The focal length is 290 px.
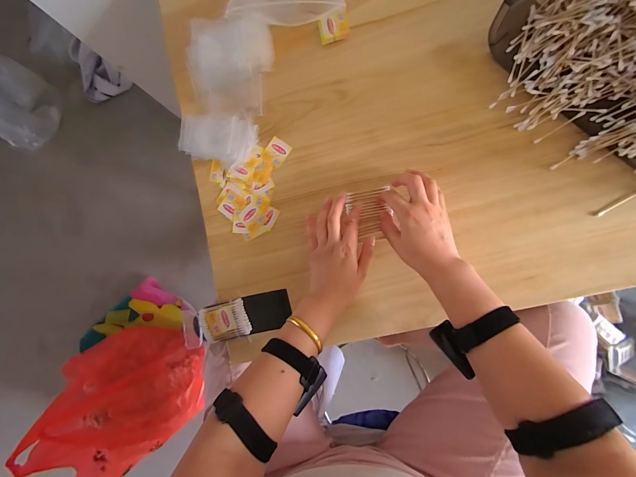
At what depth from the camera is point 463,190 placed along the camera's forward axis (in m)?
0.443

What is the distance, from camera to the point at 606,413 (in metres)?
0.242

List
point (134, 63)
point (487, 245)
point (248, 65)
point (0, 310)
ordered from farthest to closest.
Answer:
point (0, 310) > point (134, 63) > point (248, 65) > point (487, 245)

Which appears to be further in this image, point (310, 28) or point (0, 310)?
point (0, 310)

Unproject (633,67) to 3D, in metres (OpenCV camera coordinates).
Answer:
(0.422, -0.228, 0.385)

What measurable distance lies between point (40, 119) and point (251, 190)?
119.5 cm

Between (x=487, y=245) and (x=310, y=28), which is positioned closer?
(x=487, y=245)

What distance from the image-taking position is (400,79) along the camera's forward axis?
468 millimetres

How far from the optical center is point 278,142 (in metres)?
0.491

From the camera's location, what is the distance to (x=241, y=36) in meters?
0.472

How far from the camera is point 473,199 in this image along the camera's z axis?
442mm

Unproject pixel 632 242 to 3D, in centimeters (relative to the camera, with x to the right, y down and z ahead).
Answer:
(44.9, 0.6, 41.2)

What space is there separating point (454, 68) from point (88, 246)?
59.43 inches

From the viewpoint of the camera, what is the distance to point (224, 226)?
50.2 centimetres

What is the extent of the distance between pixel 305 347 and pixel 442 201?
0.895 ft

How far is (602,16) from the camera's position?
373mm

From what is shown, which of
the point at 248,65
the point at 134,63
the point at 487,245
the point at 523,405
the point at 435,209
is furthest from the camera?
the point at 134,63

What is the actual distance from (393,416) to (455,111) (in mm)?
525

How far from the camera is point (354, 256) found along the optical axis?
0.409 m

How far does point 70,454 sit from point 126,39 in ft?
3.710

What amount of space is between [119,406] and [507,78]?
110.5 cm

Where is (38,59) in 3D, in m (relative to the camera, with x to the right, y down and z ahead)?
(-1.096, -0.702, 1.132)

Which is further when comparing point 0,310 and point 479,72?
point 0,310
